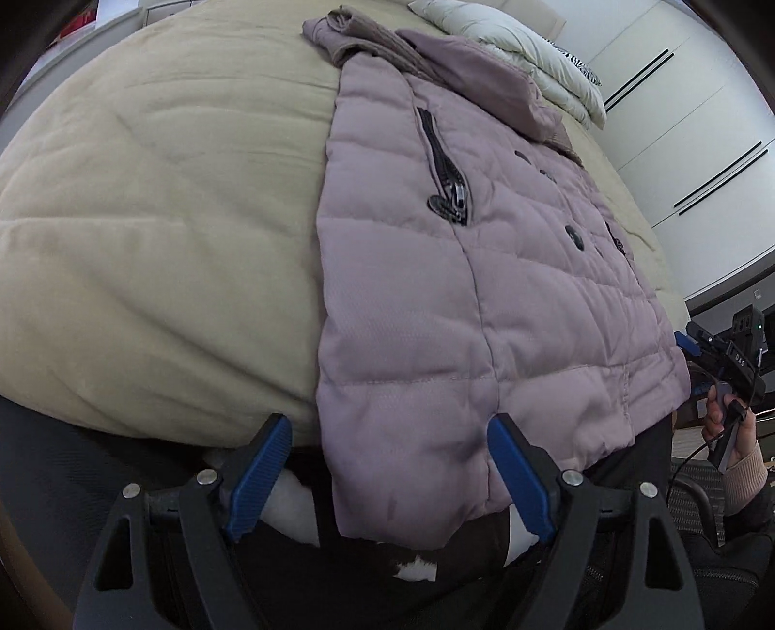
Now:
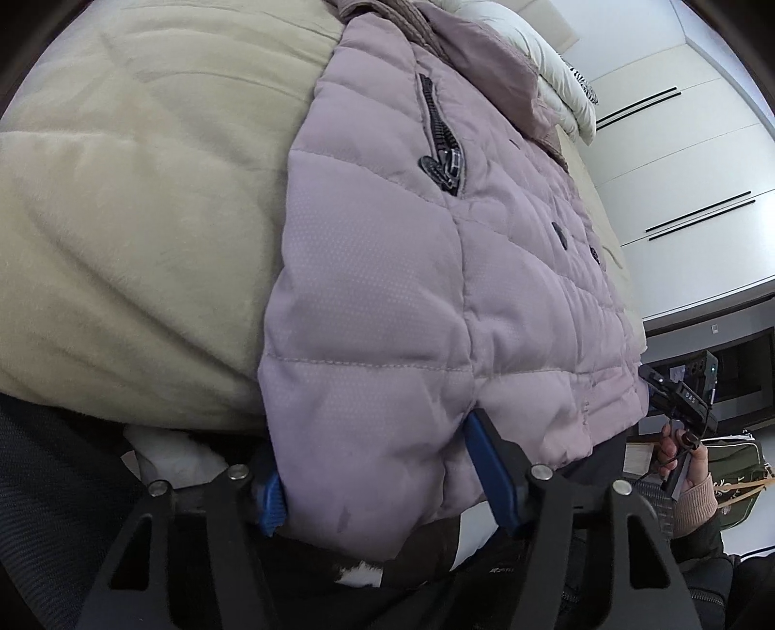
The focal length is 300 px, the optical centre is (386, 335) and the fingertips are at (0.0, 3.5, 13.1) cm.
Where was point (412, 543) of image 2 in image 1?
[464, 536]
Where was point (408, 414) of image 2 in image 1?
[439, 418]
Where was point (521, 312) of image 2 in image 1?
[534, 321]
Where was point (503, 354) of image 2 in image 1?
[523, 359]
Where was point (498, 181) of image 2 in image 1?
[502, 203]
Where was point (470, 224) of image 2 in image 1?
[479, 250]
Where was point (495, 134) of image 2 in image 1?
[498, 152]
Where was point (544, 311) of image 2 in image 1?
[559, 316]
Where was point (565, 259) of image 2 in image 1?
[582, 260]
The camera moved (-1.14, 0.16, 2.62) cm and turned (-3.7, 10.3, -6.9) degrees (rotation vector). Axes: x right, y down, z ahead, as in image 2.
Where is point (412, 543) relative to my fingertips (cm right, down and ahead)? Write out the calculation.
Same point in image 1: (464, 536)
Lens distortion: too large to triangulate
Depth by eye: about 16.7 cm
Right of the camera: about 1.8 cm
Down from the camera: about 14.1 cm
From the fingertips = (right, down, depth) - fingertips = (1.8, 14.1, 16.7) - (0.0, 3.5, 13.1) = (1.8, 10.6, 3.6) cm
Would the fingertips close on that exact spot? no
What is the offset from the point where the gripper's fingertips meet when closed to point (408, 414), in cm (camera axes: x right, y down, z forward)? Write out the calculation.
Same point in image 1: (439, 418)
Lens distortion: small
Corrected for the turn = (439, 418) rotated by (3.7, -10.3, 6.9) degrees = (375, 399)
Shift in x = 375 - 408 = -33 px
Pixels from centre = 375 - 386 = -11 px
Depth = (focal length * move right - pixels from centre * move ahead) / shift = (300 * (-1.14) - (-11) * 2.62) / (-33) = (-342 - (-28.82)) / (-33) = -313.18 / (-33) = 9.5 cm
Right of the camera = (x - centre x) * depth / focal length = (408 - 386) * 9.5 / 300 = 0.7 cm
Down from the camera = (y - centre y) * depth / focal length = (414 - 335) * 9.5 / 300 = 2.5 cm
From the fingertips = (right, down, depth) - fingertips = (0.7, 2.5, 9.5) - (0.0, 3.5, 13.1) = (0.7, -1.0, -3.6) cm
Would the fingertips close on that exact spot? no
